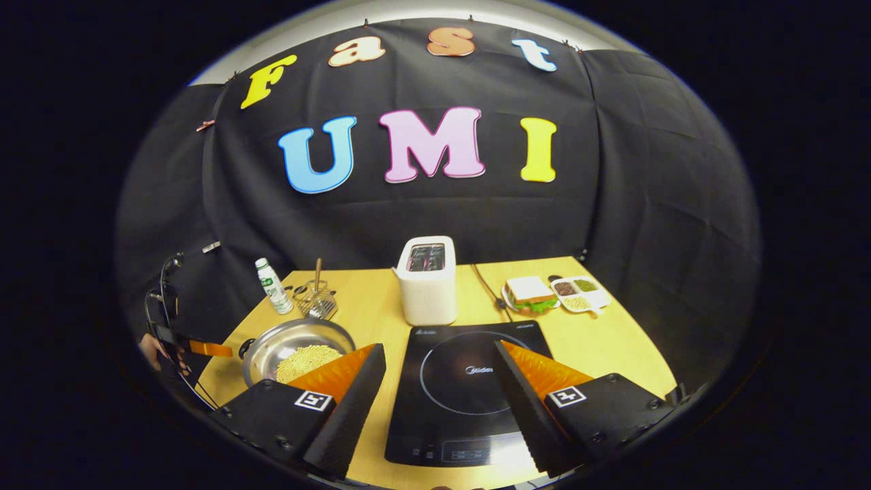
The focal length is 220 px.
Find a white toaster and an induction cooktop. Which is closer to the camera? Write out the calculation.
White toaster: at (424, 269), depth: about 46.0 cm
Induction cooktop: at (452, 405), depth: about 25.0 cm
Compare the depths: 25.0 < 46.0
Closer: induction cooktop
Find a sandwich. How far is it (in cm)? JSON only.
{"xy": [531, 295], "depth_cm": 49.6}
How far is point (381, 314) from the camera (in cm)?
54.8
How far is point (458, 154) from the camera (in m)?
0.71
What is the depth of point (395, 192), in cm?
76.1
